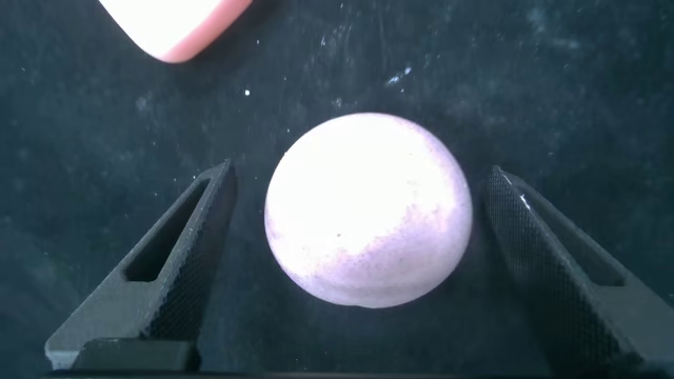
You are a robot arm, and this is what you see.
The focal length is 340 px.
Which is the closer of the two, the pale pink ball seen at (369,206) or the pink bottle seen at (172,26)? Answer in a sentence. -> That would be the pale pink ball.
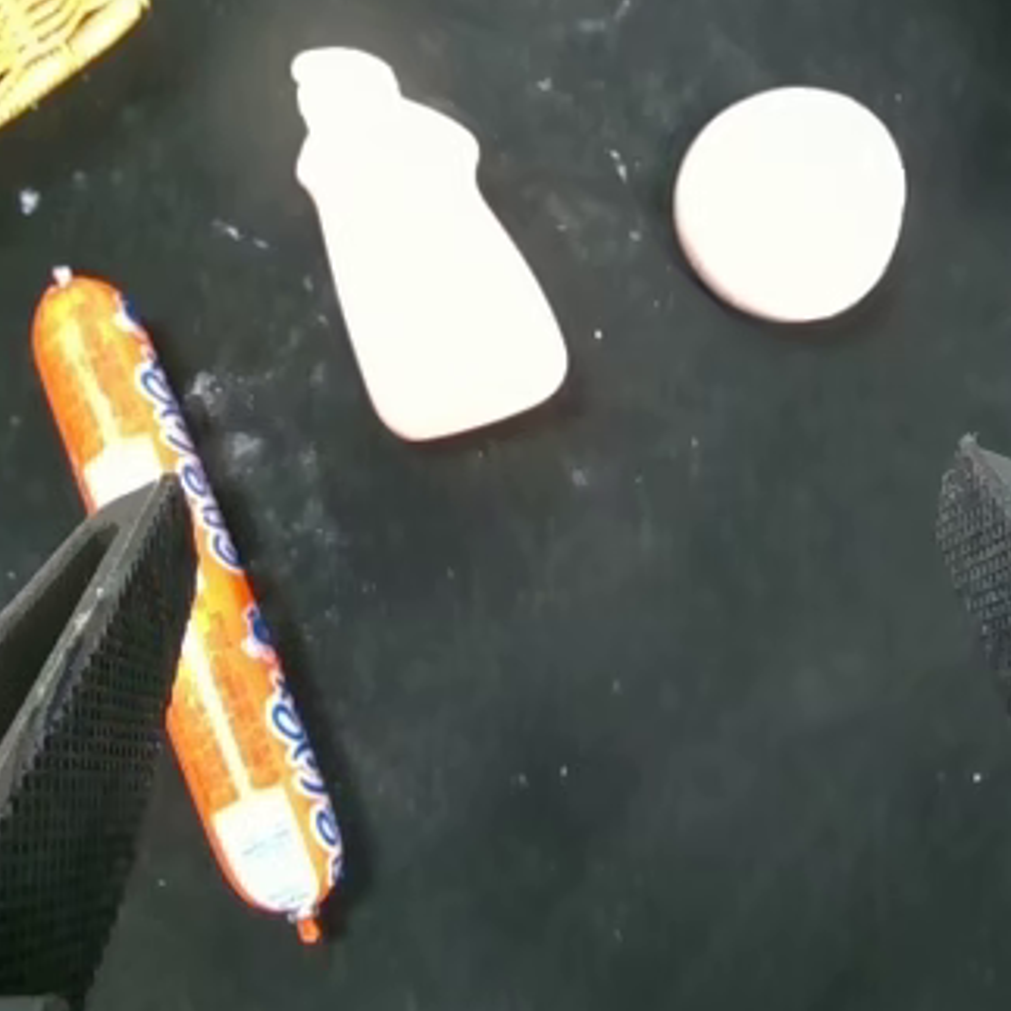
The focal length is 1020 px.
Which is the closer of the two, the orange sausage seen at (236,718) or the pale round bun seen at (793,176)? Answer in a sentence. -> That would be the orange sausage.
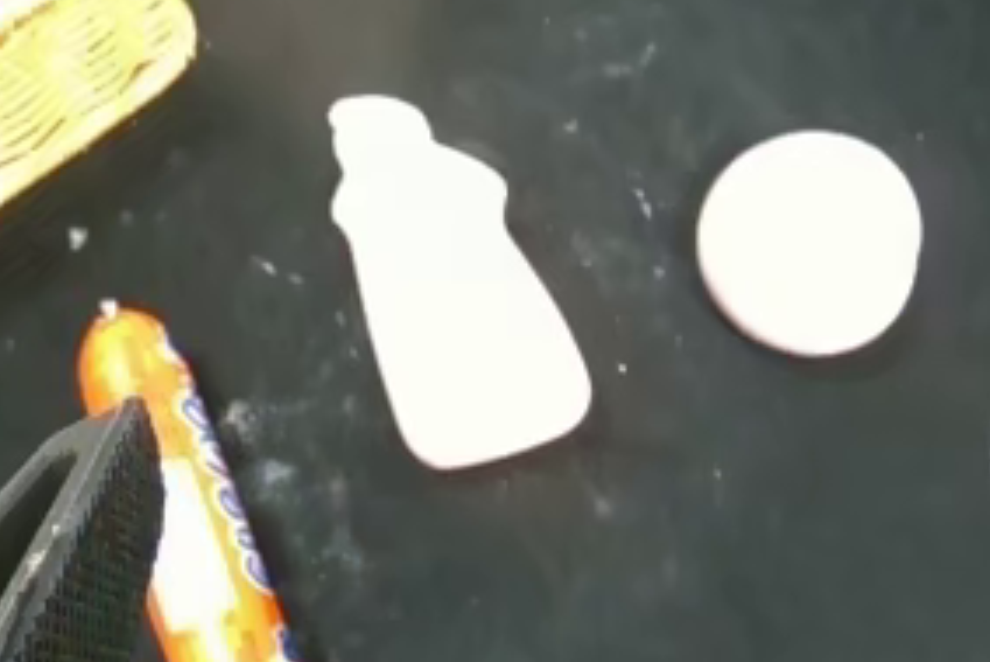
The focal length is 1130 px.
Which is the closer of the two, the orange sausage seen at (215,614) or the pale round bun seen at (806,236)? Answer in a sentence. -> That would be the orange sausage.
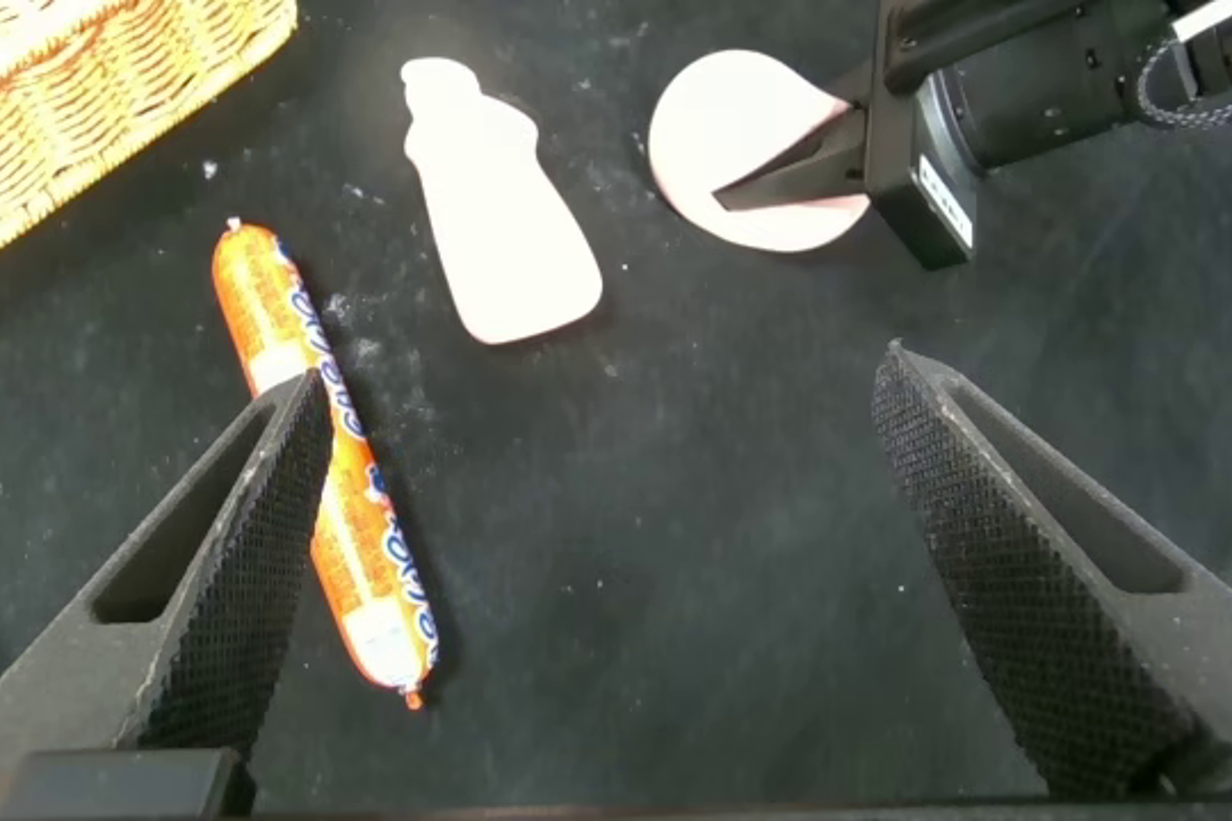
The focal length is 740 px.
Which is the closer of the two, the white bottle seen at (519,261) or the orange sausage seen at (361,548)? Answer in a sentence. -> That would be the orange sausage.
